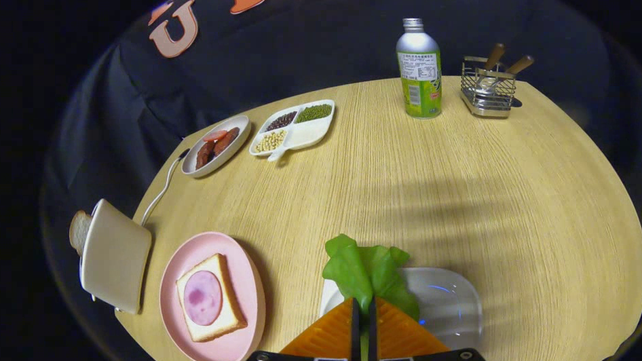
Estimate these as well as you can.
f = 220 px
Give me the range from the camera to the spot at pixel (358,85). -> 50.0 cm or so.
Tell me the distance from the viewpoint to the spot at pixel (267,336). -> I'd say 17.8 cm.
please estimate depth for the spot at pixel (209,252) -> I'd say 27.1 cm.
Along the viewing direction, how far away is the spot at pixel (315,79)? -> Roughly 60.9 cm.
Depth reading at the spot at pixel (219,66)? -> Its depth is about 63.6 cm.
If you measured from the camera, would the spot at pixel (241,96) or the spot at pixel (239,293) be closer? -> Going with the spot at pixel (239,293).
